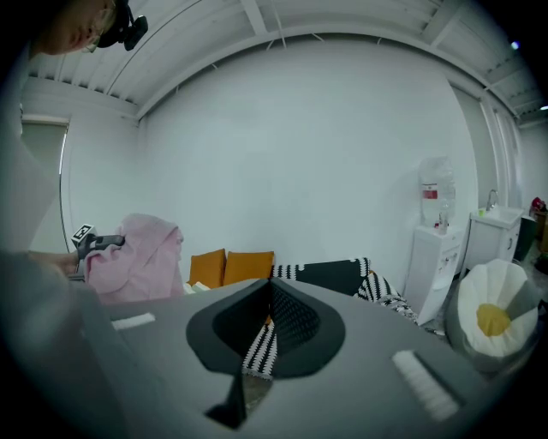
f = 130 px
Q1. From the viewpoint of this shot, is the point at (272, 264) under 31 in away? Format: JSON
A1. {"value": false}

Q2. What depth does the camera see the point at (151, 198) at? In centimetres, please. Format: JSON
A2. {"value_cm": 129.2}

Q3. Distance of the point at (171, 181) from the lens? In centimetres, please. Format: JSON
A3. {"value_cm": 118.2}

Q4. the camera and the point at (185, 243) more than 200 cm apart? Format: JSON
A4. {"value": false}

